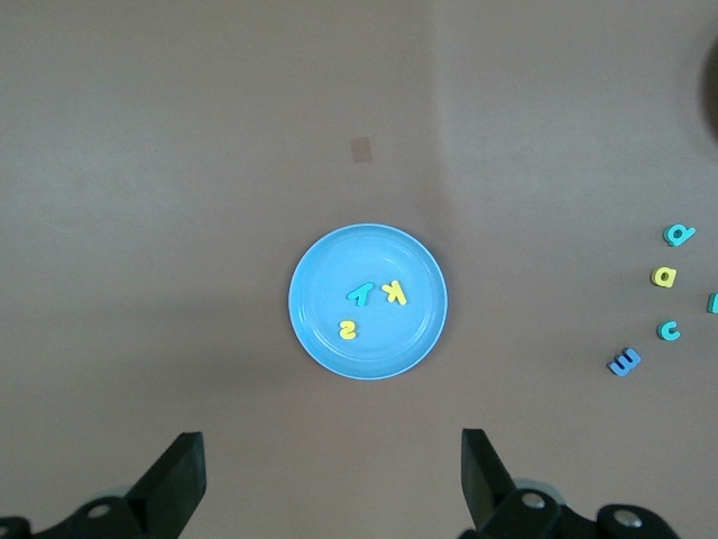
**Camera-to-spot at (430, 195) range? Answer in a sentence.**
It's about 55 cm away.

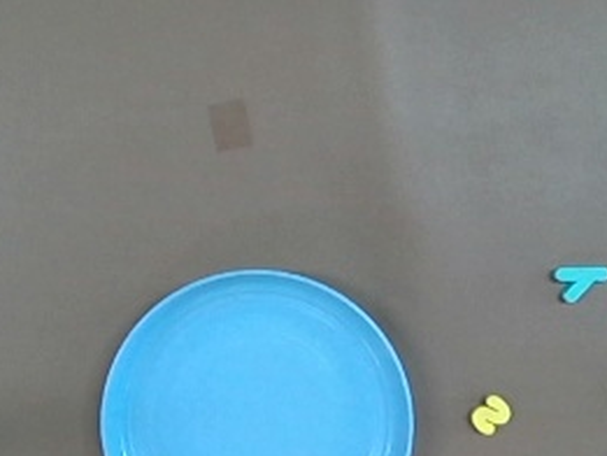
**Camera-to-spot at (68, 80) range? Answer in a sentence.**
It's about 58 cm away.

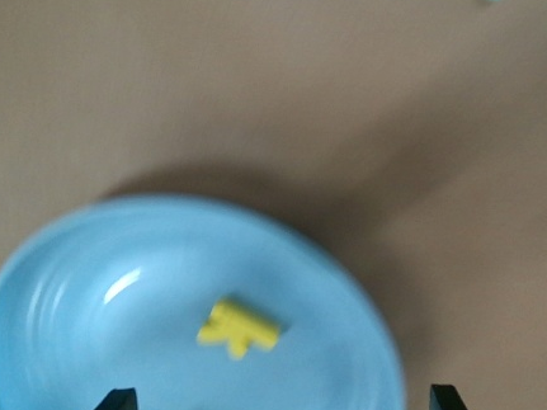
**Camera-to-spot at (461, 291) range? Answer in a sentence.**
It's about 21 cm away.

